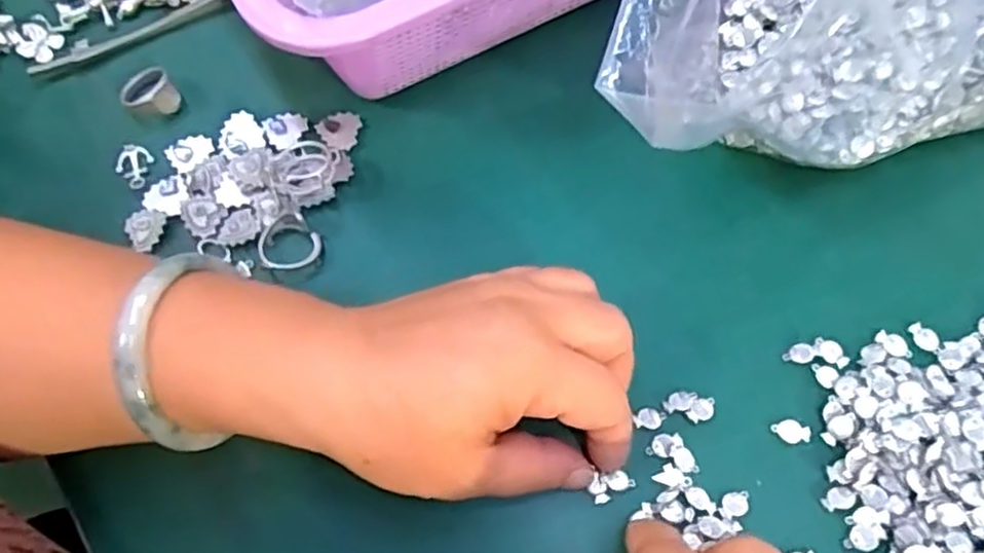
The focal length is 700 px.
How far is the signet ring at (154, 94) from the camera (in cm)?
32.6
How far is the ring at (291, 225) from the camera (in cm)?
29.9
